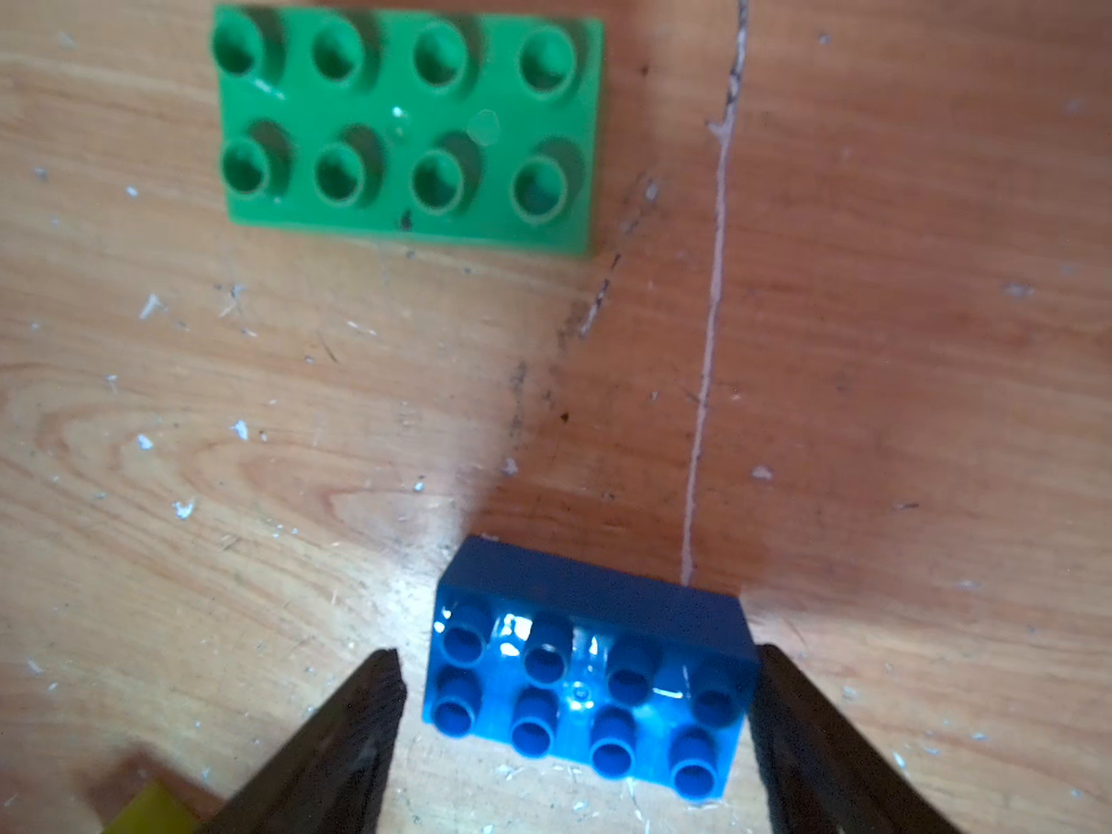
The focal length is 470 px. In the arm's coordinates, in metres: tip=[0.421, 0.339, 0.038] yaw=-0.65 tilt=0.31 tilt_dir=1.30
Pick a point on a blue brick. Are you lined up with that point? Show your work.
Blue brick: pixel (589, 678)
Going straight down, the gripper lands at: (581, 674)
Offset right in the picture ≈ 0.002 m
Offset up in the picture ≈ 0.001 m
Picture right, in the arm's axes = (cos(yaw), sin(yaw)) = (cos(-0.65), sin(-0.65)) = (0.796, -0.605)
Picture up, in the arm's axes = (-sin(yaw), cos(yaw)) = (0.605, 0.796)
Move = offset right × picture right + offset up × picture up = 0.002 × (0.796, -0.605) + 0.001 × (0.605, 0.796) = (0.002, 0.000) m
Target = tip + move = (0.421, 0.339) + (0.002, 0.000) = (0.423, 0.339) m
Length of the move = √(0.002² + 0.000²) = 0.002 m
Lined up (within 0.02 m)? 0.002 < 0.02, so yes
